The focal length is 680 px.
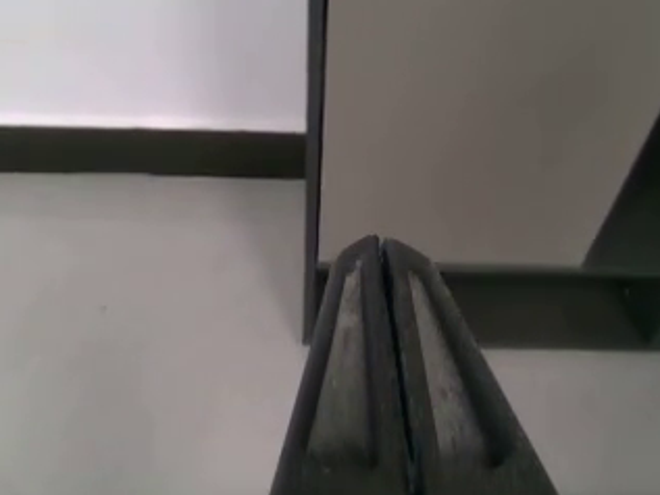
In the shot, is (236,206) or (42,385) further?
(236,206)

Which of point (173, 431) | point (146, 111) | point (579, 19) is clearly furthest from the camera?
point (146, 111)

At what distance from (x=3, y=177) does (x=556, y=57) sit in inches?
21.32

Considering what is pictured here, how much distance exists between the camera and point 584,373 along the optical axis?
0.56 meters

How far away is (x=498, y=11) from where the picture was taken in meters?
0.34

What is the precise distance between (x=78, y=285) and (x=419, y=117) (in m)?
0.35

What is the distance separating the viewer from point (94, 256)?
2.017ft

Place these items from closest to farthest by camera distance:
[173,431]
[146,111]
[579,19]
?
[579,19] → [173,431] → [146,111]

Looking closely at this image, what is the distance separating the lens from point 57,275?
598 millimetres

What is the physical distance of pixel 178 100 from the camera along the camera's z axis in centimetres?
63.3

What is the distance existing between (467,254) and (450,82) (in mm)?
144

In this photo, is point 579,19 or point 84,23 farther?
point 84,23

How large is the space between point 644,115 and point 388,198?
0.15m

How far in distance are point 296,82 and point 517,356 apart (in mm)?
313

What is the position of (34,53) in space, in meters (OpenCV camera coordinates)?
(-0.253, -0.167, 0.594)

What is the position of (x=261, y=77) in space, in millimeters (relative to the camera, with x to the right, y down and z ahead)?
(-60, -151, 620)

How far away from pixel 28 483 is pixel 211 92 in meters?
0.36

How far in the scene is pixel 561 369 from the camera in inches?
22.26

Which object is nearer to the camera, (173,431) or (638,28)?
(638,28)

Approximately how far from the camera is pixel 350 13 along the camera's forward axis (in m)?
0.34

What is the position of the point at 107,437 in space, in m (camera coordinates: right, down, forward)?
(-0.165, 0.142, 0.497)

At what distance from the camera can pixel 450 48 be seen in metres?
0.35

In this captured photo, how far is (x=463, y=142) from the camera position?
40.1 centimetres
